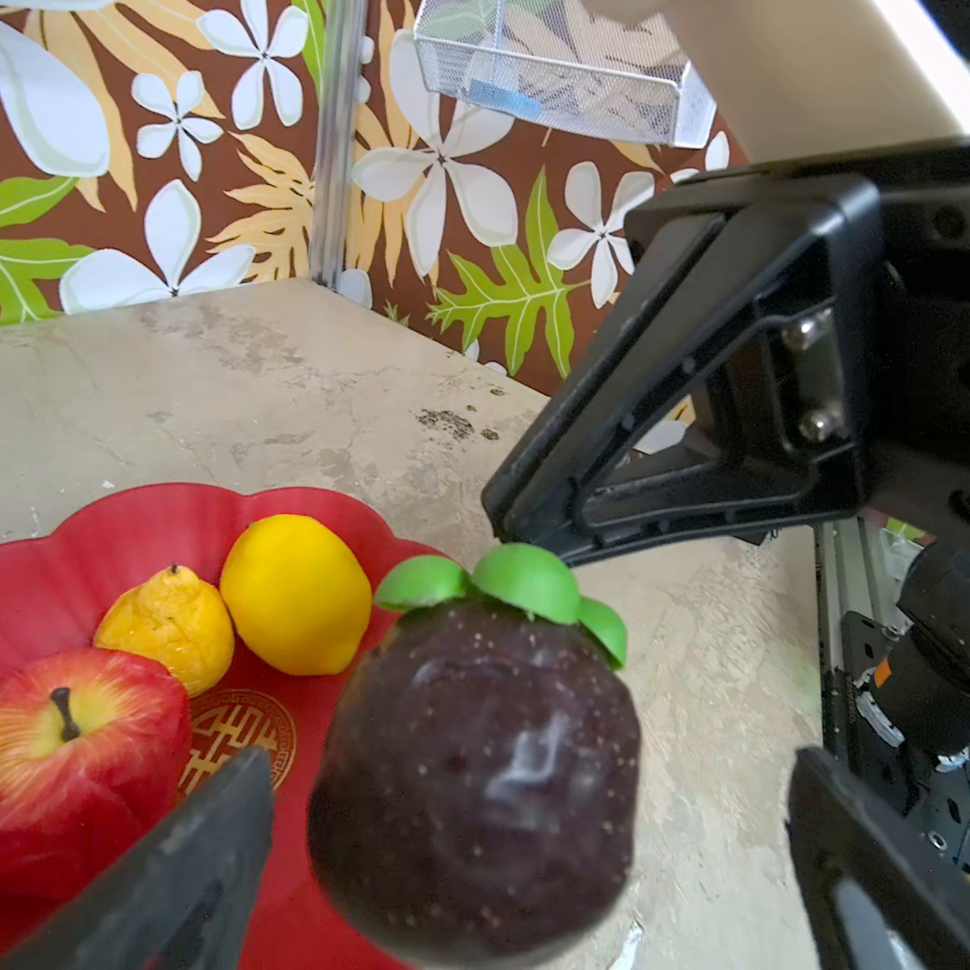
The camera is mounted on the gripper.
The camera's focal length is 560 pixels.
Question: Give me the fingertip distance to the dark brown fruit at (469, 826). Reply in plain English.
Answer: About 0.018 m.

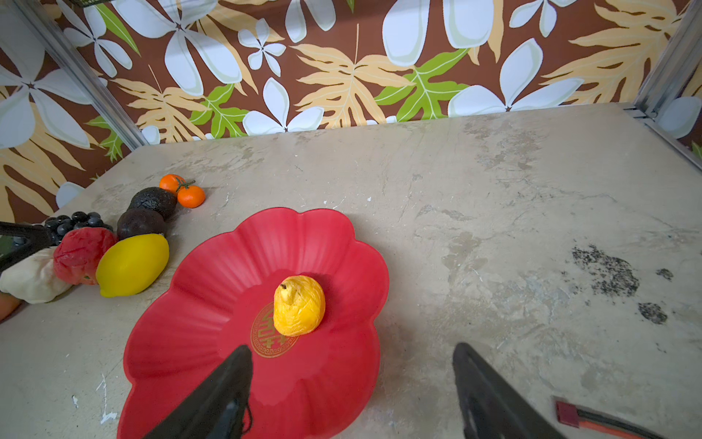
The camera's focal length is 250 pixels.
Question: Give me the fingertip distance to the small orange-yellow plastic lemon at (298, 299). Reply in plain English.
Answer: About 0.149 m.

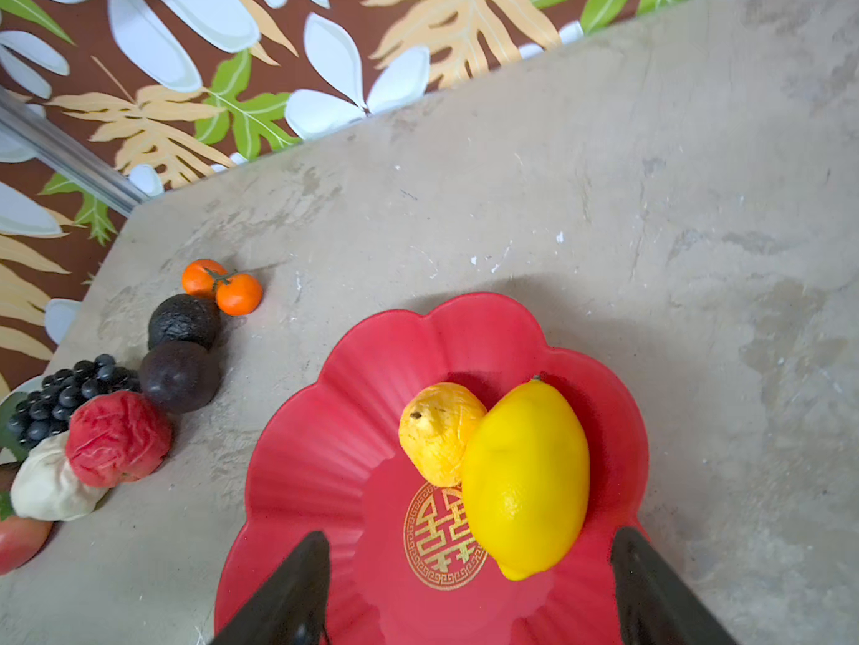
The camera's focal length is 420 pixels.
Question: Give me the fingertip distance to the fruit bowl at (432, 621). Reply in plain English.
Answer: About 0.184 m.

